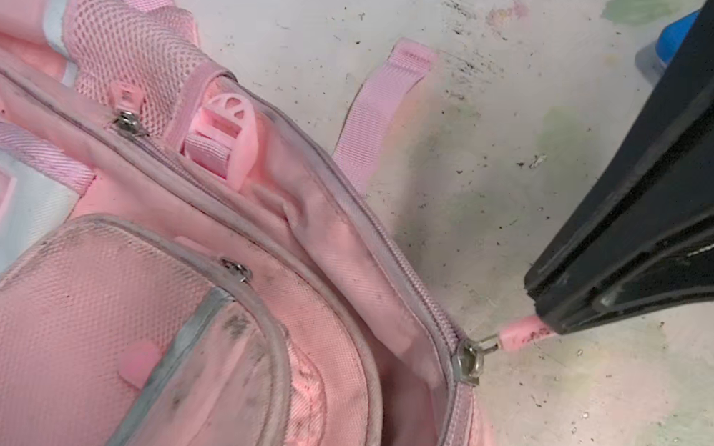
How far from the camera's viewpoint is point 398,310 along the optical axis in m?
0.156

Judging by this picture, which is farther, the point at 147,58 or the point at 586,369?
the point at 147,58

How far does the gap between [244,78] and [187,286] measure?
178mm

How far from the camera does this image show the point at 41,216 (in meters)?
0.232

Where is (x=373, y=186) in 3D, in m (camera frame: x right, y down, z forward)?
(0.011, -0.016, 0.275)

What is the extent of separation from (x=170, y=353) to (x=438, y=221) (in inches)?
5.62

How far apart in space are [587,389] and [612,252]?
0.132 m

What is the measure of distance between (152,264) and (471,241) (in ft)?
0.472

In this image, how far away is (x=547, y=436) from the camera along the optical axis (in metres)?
0.194

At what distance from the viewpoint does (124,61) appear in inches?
10.63

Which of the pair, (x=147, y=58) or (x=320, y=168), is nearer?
(x=320, y=168)

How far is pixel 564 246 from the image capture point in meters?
0.109

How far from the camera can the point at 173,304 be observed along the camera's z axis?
0.180 m

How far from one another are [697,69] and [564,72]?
0.215m

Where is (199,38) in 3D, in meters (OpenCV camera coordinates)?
(-0.093, -0.103, 0.350)

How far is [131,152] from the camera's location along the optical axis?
233mm

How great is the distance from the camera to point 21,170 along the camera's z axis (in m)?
0.240

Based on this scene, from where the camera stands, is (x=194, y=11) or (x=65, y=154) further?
(x=194, y=11)

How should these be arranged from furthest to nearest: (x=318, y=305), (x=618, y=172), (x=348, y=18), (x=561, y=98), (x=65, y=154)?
(x=348, y=18), (x=561, y=98), (x=65, y=154), (x=318, y=305), (x=618, y=172)

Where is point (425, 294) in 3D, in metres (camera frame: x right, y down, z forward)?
(0.022, 0.022, 0.151)

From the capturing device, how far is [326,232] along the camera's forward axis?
0.611 feet

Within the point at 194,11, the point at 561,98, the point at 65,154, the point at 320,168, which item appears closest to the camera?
the point at 320,168

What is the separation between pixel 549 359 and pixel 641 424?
0.049m
